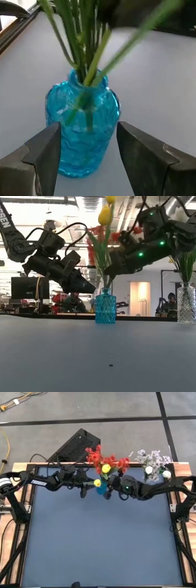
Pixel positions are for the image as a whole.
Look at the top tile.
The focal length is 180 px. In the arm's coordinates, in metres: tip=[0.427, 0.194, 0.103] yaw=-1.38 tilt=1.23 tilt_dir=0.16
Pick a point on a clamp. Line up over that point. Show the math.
Clamp: at (4, 11)
Where the gripper would land: (76, 195)
Gap right in the picture ≈ -0.169 m
Gap up in the picture ≈ 0.366 m
Picture right, in the arm's axes = (cos(yaw), sin(yaw)) = (cos(-1.38), sin(-1.38)) = (0.190, -0.982)
Picture up, in the arm's axes = (-sin(yaw), cos(yaw)) = (0.982, 0.190)
Move = gap right · picture right + gap up · picture up = -0.169 · (0.190, -0.982) + 0.366 · (0.982, 0.190) = (0.327, 0.235) m
Target = tip + move = (0.427, 0.194) + (0.327, 0.235) = (0.754, 0.429) m
Length of the move = √(0.327² + 0.235²) = 0.403 m
Lined up already (within 0.02 m)? 0.403 ≥ 0.02, so no
